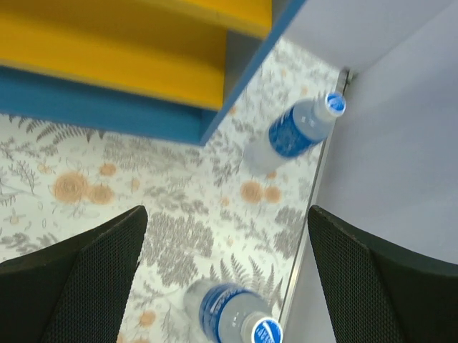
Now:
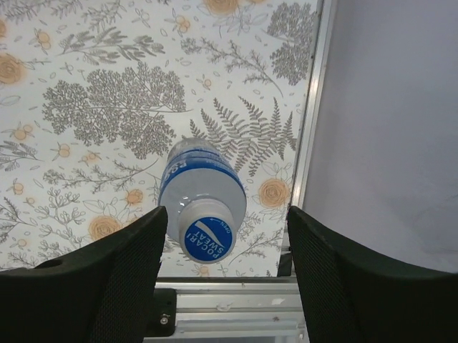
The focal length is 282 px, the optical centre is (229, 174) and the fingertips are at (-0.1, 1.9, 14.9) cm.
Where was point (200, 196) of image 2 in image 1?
[253, 311]
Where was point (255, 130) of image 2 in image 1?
[255, 284]
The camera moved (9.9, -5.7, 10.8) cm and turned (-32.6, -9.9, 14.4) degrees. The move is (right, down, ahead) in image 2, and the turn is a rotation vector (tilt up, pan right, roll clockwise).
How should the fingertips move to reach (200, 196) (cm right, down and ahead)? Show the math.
Same point in image 1: (253, 311)
Lens distortion: small
With the camera's turn undone = (253, 311) rotated by (32.6, 9.9, -14.4) degrees = (312, 128)
Parallax in x = 312 - 200 = 112 px
Pixels from centre = 312 - 229 = 83 px
Depth = (focal length * move right - pixels from centre * move ahead) / parallax = (282 * 9.9 - 83 * 10.8) / 112 = (2791.8 - 896.4) / 112 = 1895.4 / 112 = 16.9 cm
Right of the camera = (x - centre x) * depth / focal length = (200 - 229) * 16.9 / 282 = -1.7 cm
Down from the camera = (y - centre y) * depth / focal length = (196 - 174) * 16.9 / 282 = 1.3 cm
From the fingertips = (right, down, depth) - fingertips = (-1.7, 1.3, 16.9) - (-0.1, 1.9, 14.9) = (-1.6, -0.6, 2.0) cm
If I closed now, would that point be between the fingertips? no
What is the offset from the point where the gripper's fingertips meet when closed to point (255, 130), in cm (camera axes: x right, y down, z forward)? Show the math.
Same point in image 1: (255, 284)
Lens distortion: small
With the camera's turn undone = (255, 284) rotated by (32.6, 9.9, -14.4) degrees = (310, 104)
Parallax in x = 310 - 255 = 55 px
Pixels from centre = 310 - 229 = 81 px
Depth = (focal length * move right - pixels from centre * move ahead) / parallax = (282 * 9.9 - 81 * 10.8) / 55 = (2791.8 - 874.8) / 55 = 1917 / 55 = 34.9 cm
Right of the camera = (x - centre x) * depth / focal length = (255 - 229) * 34.9 / 282 = 3.2 cm
Down from the camera = (y - centre y) * depth / focal length = (130 - 174) * 34.9 / 282 = -5.4 cm
From the fingertips = (right, down, depth) - fingertips = (3.2, -5.4, 34.9) - (-0.1, 1.9, 14.9) = (3.3, -7.3, 20.0) cm
If I closed now, would that point be between the fingertips? no
